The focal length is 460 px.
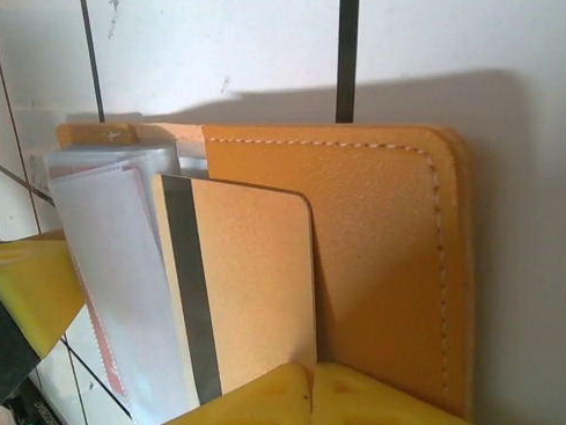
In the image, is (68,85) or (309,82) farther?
(68,85)

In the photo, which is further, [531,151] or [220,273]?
[220,273]

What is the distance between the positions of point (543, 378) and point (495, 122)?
0.128 ft

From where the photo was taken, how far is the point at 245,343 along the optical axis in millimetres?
104

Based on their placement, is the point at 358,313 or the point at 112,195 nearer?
the point at 358,313

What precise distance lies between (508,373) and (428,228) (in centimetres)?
2.8

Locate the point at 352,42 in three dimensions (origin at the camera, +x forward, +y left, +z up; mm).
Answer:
(75, -11, 28)

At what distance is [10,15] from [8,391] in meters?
0.141

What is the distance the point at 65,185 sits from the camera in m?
0.143

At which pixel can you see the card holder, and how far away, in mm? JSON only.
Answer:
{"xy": [396, 262], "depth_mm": 72}

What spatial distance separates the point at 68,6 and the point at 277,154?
10.5 cm

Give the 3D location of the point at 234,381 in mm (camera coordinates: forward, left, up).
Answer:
(112, 12, -42)

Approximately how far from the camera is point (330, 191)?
7.7 centimetres

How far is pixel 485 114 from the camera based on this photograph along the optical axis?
6.3cm

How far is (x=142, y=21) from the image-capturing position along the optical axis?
118 millimetres

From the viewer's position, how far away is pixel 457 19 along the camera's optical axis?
6.2 cm

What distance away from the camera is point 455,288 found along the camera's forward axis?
0.066 m

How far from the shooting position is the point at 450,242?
0.065 m
